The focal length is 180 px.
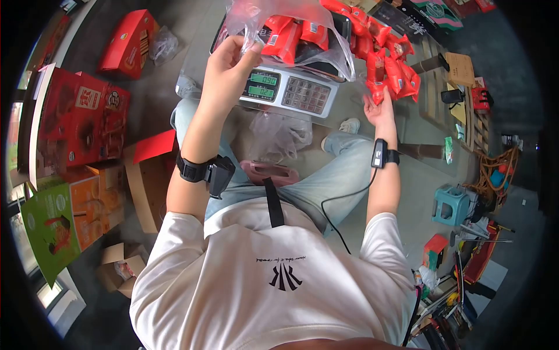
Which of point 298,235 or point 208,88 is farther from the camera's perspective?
point 298,235

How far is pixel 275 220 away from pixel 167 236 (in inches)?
9.24

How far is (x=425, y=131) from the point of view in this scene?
3.251 feet

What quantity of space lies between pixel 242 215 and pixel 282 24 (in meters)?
0.45

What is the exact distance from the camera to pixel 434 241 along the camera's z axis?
4.198ft

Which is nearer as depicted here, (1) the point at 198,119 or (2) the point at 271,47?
(1) the point at 198,119

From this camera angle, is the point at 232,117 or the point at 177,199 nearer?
the point at 177,199

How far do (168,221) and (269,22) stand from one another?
44.7 centimetres

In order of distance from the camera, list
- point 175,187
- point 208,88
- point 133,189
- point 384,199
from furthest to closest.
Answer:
1. point 133,189
2. point 384,199
3. point 175,187
4. point 208,88

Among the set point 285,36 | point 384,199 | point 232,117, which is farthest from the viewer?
point 232,117

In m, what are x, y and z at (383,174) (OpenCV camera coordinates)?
(0.254, 0.010, 0.379)

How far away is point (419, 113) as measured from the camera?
101.1 centimetres

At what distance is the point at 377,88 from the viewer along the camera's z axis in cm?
46.8

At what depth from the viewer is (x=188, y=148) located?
24.4cm

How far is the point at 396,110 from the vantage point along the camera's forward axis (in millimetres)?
1018

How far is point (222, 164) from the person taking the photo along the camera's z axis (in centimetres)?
26.6

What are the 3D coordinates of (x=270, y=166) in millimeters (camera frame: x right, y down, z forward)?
(-40, -18, 865)

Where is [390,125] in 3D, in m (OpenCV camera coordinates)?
(0.301, -0.122, 0.404)

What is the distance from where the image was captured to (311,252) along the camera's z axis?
29.9 centimetres

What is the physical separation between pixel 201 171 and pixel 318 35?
1.283 feet

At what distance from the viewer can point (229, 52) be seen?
19.7cm

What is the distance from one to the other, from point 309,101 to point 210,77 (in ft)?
0.99

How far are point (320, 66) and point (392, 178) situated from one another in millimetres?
317
